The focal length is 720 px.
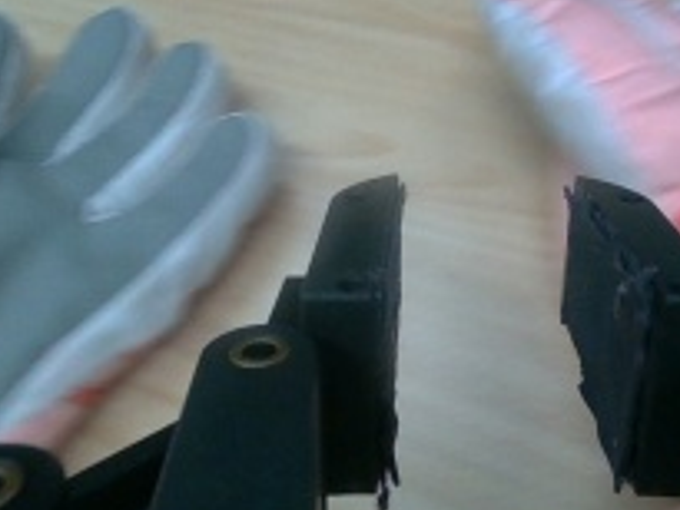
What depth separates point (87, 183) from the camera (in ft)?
0.656

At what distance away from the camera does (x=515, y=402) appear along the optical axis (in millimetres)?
175

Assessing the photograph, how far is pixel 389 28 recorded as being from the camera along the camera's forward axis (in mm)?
256

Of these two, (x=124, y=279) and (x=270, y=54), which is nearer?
(x=124, y=279)

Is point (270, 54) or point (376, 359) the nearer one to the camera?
point (376, 359)

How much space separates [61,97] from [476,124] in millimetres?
125

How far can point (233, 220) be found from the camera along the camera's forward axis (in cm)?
19.7

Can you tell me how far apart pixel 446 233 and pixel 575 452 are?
0.228 feet

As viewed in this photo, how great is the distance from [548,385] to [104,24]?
0.172m

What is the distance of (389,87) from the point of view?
0.240 m

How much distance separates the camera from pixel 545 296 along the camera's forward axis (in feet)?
0.621

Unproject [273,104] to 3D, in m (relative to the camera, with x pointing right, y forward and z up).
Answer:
(-0.022, 0.244, 0.051)

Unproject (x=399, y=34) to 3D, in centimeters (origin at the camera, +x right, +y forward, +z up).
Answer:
(2.2, 25.3, 7.9)

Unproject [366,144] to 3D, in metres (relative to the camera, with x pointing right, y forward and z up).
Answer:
(0.009, 0.228, 0.035)

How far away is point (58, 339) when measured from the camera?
17.4 centimetres

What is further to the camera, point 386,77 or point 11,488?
point 386,77

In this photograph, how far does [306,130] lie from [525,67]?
83 millimetres

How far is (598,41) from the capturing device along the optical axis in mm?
166

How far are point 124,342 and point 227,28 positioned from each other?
0.139 m

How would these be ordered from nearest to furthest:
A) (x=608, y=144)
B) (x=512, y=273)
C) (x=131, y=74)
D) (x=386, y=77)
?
1. (x=608, y=144)
2. (x=512, y=273)
3. (x=131, y=74)
4. (x=386, y=77)

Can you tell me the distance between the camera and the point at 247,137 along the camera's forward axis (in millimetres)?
203

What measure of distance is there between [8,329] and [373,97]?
128 millimetres

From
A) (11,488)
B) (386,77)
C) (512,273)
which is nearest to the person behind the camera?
(11,488)
